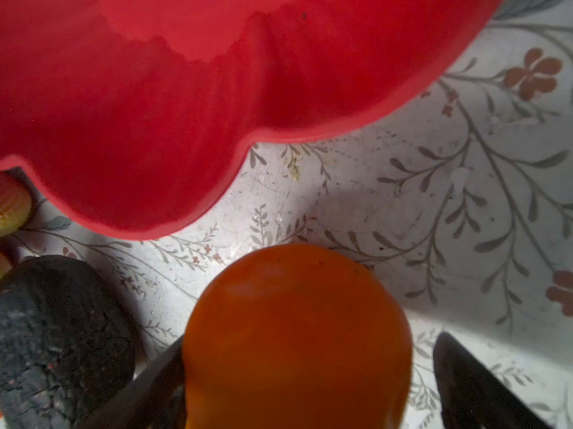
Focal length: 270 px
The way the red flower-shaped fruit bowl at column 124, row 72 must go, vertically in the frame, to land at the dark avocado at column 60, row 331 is down.
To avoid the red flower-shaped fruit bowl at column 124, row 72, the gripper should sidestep right.
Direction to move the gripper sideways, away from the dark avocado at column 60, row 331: right.
